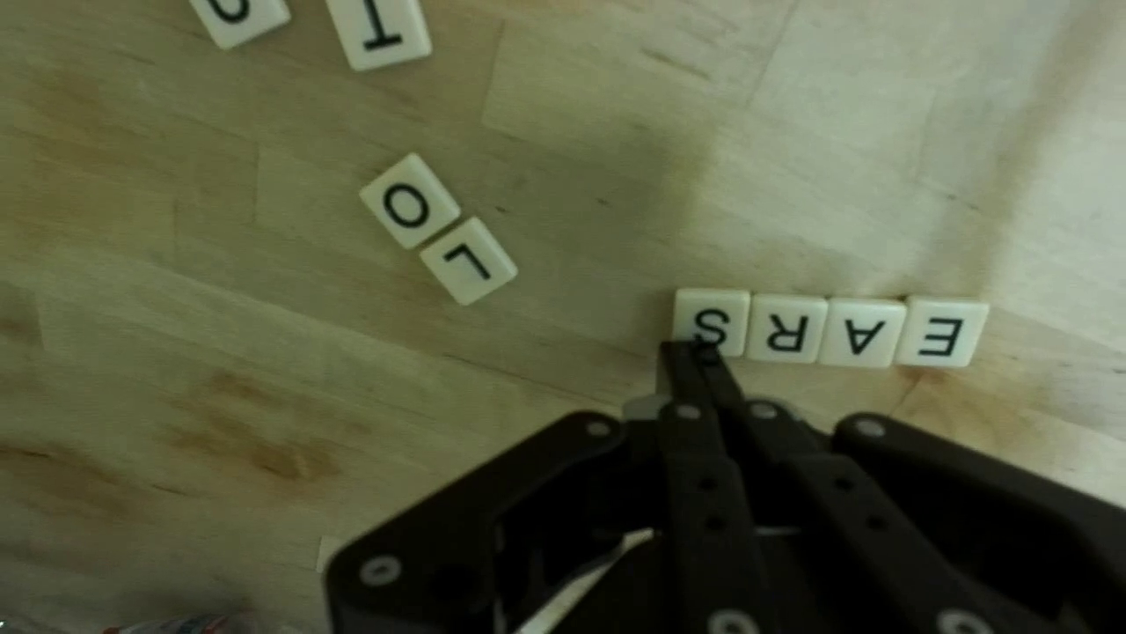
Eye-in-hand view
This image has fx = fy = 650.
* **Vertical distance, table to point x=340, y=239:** 0 cm.
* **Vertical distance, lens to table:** 15 cm.
